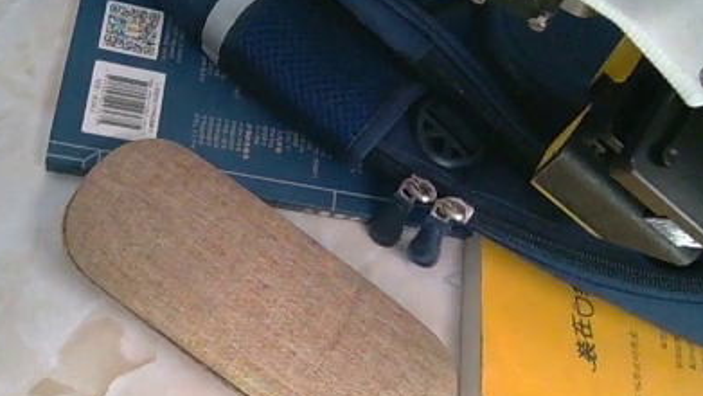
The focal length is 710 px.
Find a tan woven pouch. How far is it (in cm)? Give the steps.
Position in the image: (168, 234)
Endpoints: (214, 371), (312, 241)
Apparent size = √((312 − 214)² + (371 − 241)²) = 163 px
True size ≈ 5.9 cm
Distance from the camera = focal length × true size / apparent size = 710 × 5.9 / 163 = 25.7 cm
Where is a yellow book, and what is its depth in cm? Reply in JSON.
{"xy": [551, 353], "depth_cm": 29.2}
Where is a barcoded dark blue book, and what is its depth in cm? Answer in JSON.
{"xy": [139, 81], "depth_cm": 29.5}
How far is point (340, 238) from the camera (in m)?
0.302
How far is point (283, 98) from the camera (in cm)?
27.8
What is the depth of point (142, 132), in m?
0.287
